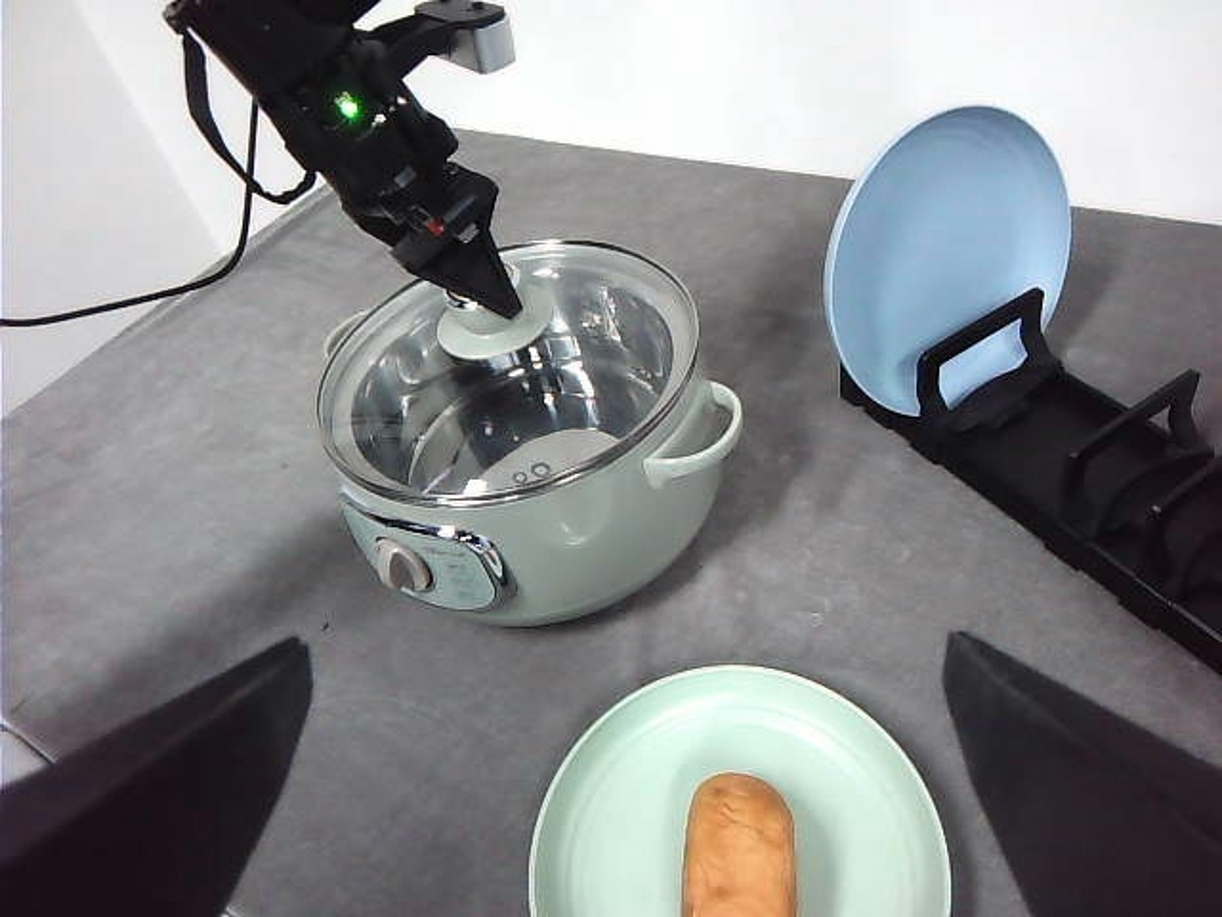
Question: what is distance of the sage-green steamer near (575, 545) to the camera
Use centimetres. No need to be exact.
Answer: 48

Question: The black rack near (1089, 480) or the pale green plate near (611, 805): which one is nearer the camera?
Answer: pale green plate

Question: The potato near (739, 841) and the blue plate near (946, 230): which of them is farther from the lens?
Answer: blue plate

Question: how far is the potato near (739, 841) from the blue plate near (946, 230) in real life
Use centimetres. No need to be exact.
Answer: 41

Question: Let's figure out how wide the sage-green steamer near (575, 545) is. Use centimetres. No need to be exact.
Answer: 22

